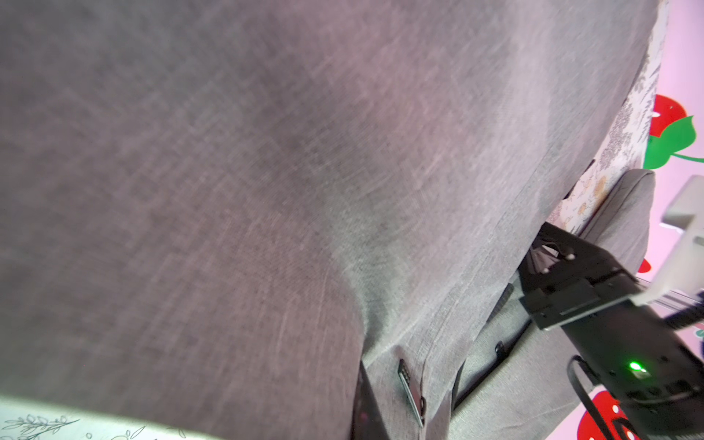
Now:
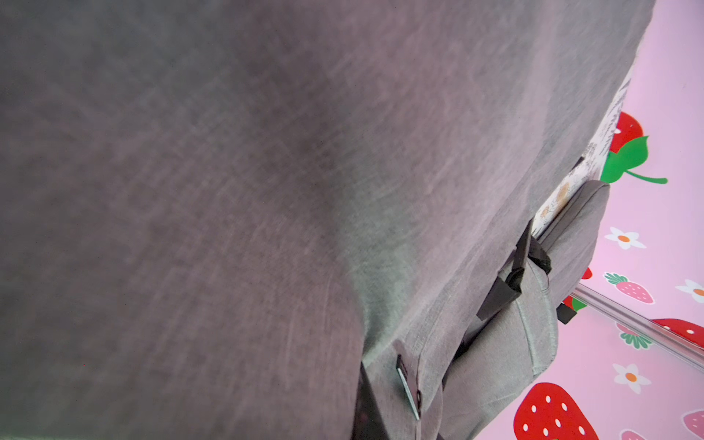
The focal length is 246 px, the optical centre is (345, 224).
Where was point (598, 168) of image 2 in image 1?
[639, 155]
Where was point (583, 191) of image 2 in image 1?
[624, 182]
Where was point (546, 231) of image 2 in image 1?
[586, 227]
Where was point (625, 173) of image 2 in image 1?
[672, 156]
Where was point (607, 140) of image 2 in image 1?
[644, 126]
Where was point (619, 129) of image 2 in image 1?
[658, 112]
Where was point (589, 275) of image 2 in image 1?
[647, 268]
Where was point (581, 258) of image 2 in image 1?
[633, 251]
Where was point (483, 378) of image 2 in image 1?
[533, 386]
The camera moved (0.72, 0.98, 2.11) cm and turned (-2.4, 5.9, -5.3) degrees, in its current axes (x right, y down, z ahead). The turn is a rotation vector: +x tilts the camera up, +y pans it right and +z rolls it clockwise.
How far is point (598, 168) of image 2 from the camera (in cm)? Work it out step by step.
Match in image 1: (639, 155)
Lens distortion: small
Without the rotation = (639, 155) rotated by (2.4, -5.9, 5.3) degrees = (591, 176)
Disparity in y = 176 - 168 = 8 px, too small to triangulate
Estimated depth ~ 40.4 cm
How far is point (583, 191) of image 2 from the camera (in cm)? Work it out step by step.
Match in image 1: (624, 182)
Lens distortion: small
Without the rotation = (624, 182) rotated by (2.4, -5.9, 5.3) degrees = (576, 199)
Disparity in y = 199 - 191 = 8 px, too small to triangulate
Estimated depth ~ 38.8 cm
